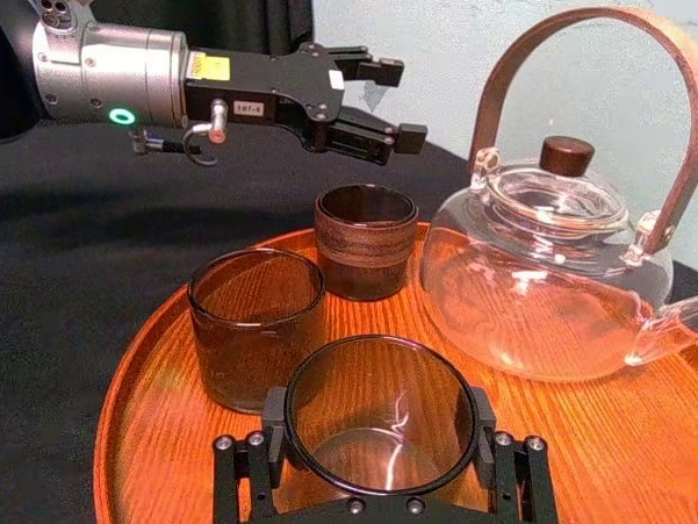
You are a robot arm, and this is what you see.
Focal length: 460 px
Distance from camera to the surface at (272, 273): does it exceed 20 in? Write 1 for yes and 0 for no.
0
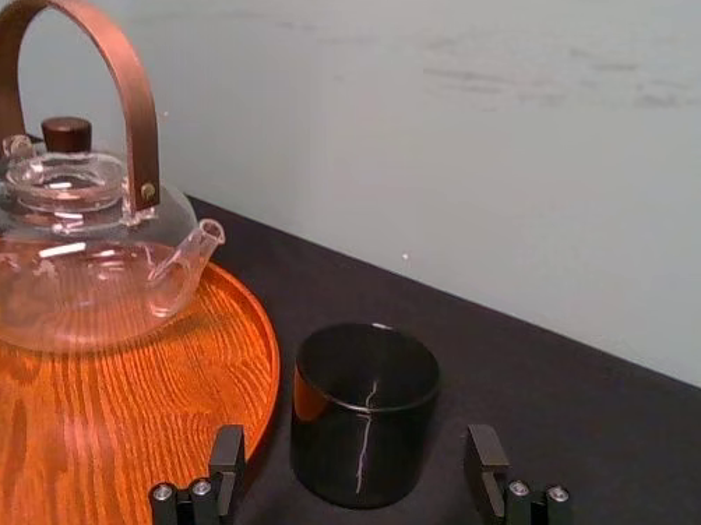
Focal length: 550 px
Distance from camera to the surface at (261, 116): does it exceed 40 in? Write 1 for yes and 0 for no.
0
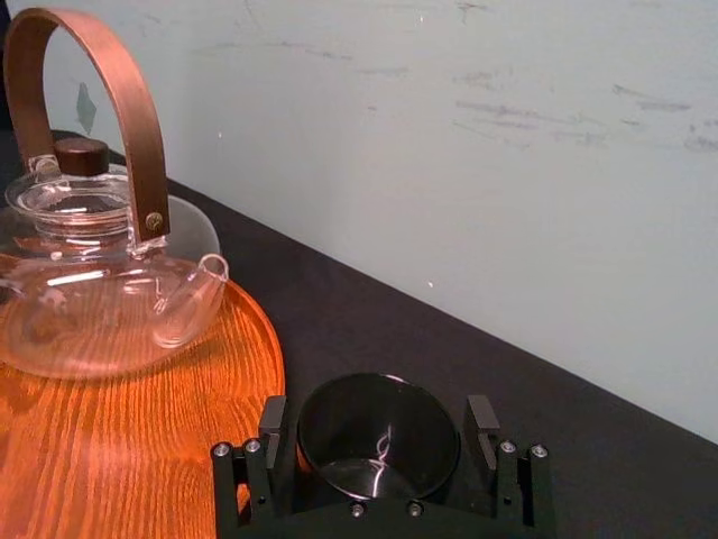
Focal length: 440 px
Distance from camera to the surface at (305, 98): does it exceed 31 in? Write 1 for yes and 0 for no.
0
